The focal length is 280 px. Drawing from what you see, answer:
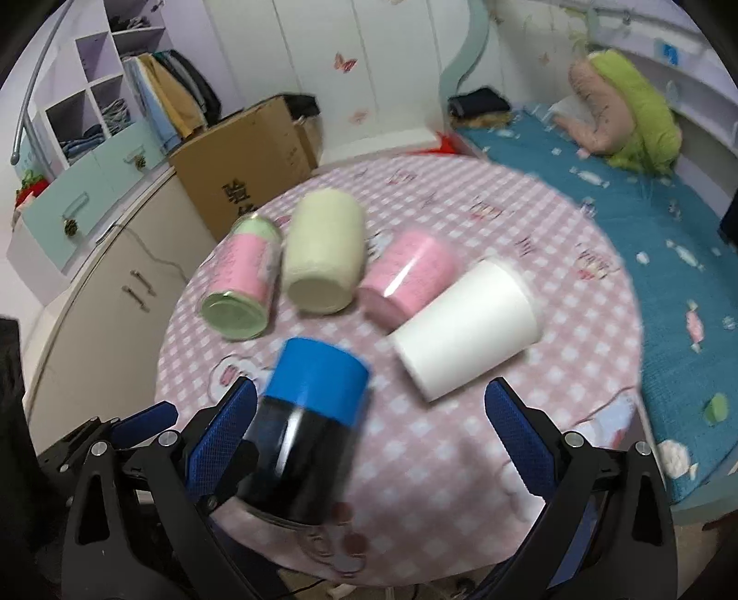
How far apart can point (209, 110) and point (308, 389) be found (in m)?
1.609

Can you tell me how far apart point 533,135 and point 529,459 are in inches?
60.75

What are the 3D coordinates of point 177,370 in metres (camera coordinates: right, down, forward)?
(-0.217, 0.080, 0.265)

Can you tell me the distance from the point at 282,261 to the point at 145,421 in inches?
9.61

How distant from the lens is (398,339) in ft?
0.575

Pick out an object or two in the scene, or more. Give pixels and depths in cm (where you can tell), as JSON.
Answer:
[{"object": "bed", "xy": [646, 231]}, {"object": "white paper cup", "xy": [466, 333], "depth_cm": 16.1}]

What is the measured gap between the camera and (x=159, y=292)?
2.580ft

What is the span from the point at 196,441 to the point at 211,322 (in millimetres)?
207

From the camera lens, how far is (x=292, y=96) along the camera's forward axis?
1.118 m

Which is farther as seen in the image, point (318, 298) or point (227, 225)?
point (227, 225)

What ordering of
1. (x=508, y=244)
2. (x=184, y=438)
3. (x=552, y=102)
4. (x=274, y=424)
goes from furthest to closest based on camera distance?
(x=552, y=102), (x=508, y=244), (x=274, y=424), (x=184, y=438)

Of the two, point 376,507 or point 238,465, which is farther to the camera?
point 376,507

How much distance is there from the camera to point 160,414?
15.0 centimetres

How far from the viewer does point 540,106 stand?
3.964ft

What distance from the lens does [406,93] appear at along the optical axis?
1300mm

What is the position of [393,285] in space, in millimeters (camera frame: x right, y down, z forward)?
(18, -10, 200)

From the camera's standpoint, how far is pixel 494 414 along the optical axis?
0.104 meters

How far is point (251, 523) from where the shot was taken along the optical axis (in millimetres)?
151
